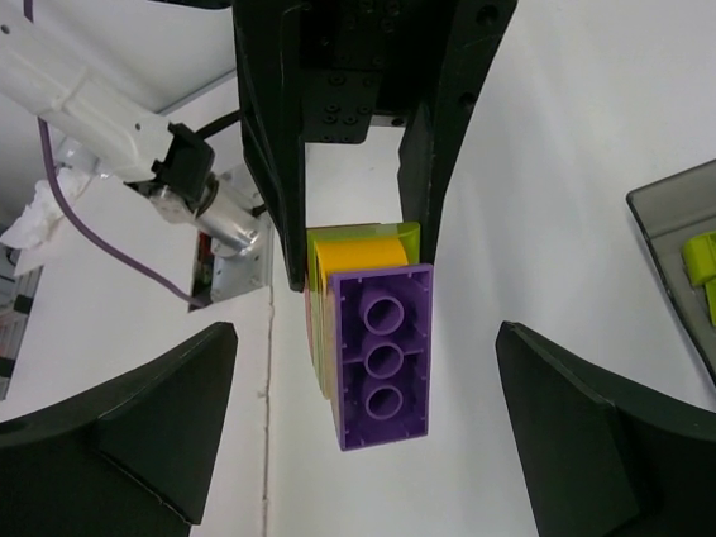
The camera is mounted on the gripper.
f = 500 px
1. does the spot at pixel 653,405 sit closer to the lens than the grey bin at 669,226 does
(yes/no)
Yes.
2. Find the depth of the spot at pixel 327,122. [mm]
235 millimetres.
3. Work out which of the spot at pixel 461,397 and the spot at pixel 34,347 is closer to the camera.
The spot at pixel 461,397.
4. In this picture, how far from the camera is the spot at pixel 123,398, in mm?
91 millimetres.
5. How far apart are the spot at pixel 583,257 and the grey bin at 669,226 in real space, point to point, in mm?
68 millimetres.
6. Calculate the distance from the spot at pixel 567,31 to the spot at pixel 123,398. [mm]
564 millimetres.
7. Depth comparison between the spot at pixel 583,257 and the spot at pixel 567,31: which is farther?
The spot at pixel 567,31.
